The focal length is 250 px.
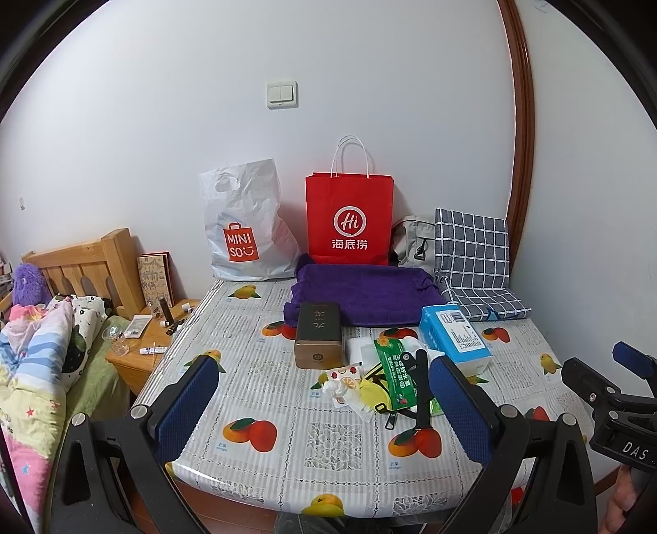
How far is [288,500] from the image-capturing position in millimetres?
234

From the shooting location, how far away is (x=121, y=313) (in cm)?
87.3

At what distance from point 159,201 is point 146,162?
16.2cm

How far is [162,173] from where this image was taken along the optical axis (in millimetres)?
684

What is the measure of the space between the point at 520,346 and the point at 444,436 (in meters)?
0.321

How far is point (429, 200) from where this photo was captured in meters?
0.730

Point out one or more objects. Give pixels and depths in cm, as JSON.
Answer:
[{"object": "purple towel", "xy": [361, 296], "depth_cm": 62.1}, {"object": "red paper bag", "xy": [349, 218], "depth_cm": 64.7}, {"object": "table", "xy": [288, 431], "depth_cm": 32.7}]

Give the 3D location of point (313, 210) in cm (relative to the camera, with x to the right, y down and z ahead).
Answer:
(-3.0, -19.9, 64.5)

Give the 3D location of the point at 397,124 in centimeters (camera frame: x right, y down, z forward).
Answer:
(21.5, -47.7, 61.4)

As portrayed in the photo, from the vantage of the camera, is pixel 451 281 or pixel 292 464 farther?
pixel 451 281

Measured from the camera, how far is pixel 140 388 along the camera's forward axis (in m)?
0.677

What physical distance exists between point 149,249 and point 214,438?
83.9 cm

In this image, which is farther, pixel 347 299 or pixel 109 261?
pixel 109 261

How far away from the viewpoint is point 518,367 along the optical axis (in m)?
0.402

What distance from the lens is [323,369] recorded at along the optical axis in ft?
1.430

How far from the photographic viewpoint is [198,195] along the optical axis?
2.391 ft

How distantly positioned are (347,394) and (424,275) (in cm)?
42.7

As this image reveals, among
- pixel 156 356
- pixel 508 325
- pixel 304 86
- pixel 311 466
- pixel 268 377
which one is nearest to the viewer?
pixel 311 466
